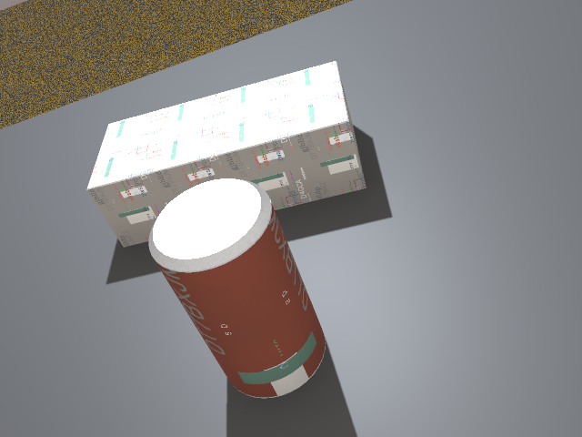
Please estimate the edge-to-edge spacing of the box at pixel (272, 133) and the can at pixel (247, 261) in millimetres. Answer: 105
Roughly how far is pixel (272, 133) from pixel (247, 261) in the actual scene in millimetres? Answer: 181
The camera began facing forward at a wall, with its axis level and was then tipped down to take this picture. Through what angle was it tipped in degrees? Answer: 40
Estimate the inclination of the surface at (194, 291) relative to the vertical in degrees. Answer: 0
